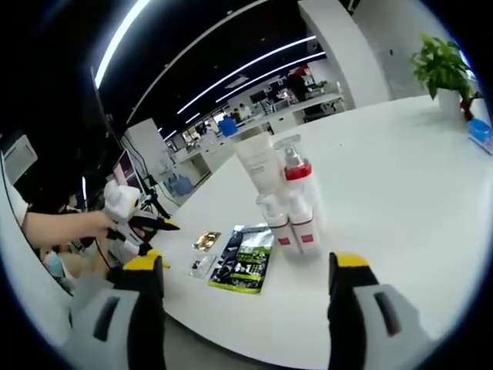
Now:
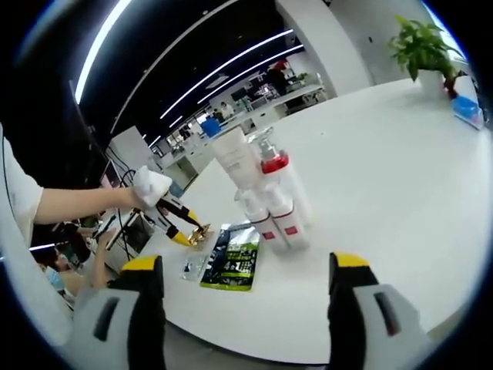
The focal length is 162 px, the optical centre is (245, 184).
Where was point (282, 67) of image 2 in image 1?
[302, 73]
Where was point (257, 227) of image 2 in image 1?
[274, 232]
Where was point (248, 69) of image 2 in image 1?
[268, 72]
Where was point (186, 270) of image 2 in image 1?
[194, 267]
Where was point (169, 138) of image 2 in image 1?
[184, 133]
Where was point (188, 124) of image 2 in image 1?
[204, 122]
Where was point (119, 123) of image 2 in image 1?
[136, 114]
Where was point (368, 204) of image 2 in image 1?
[381, 219]
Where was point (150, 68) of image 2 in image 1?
[171, 63]
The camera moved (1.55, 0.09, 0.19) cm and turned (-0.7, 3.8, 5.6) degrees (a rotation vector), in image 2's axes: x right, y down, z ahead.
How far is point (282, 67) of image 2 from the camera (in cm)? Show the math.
Same point in image 1: (302, 73)
Lens distortion: too large to triangulate
Depth by eye ~ 401.7 cm
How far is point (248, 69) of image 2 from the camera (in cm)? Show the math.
Same point in image 1: (268, 72)
Lens distortion: too large to triangulate
Depth by eye ~ 414.4 cm
